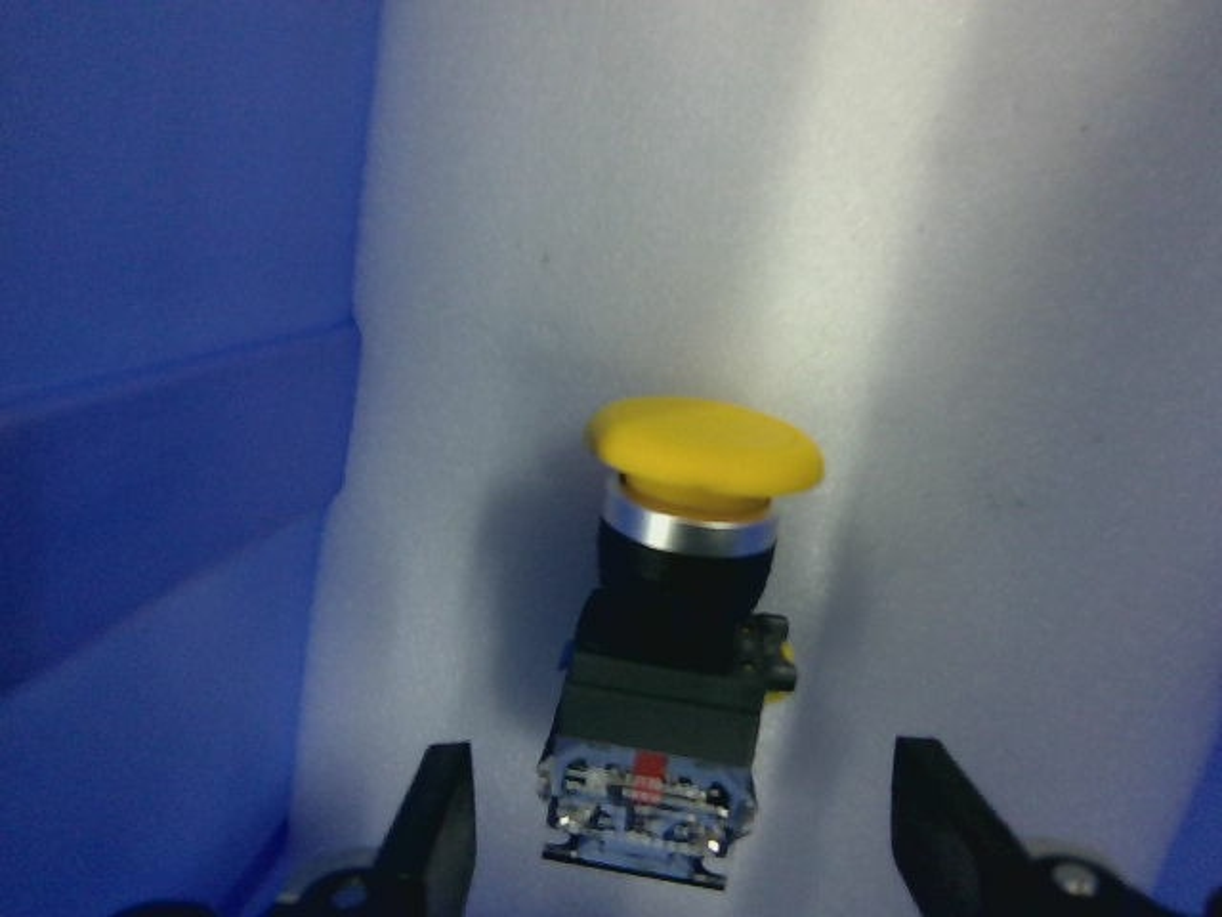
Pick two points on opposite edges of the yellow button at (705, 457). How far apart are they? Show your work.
True size ≈ 4.8 cm
Edge pixels: (588, 442), (821, 473)
Size in the image = √((821 − 588)² + (473 − 442)²) = 235 px
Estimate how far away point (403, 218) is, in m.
0.188
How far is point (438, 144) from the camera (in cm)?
18.4
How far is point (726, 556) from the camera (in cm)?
16.2
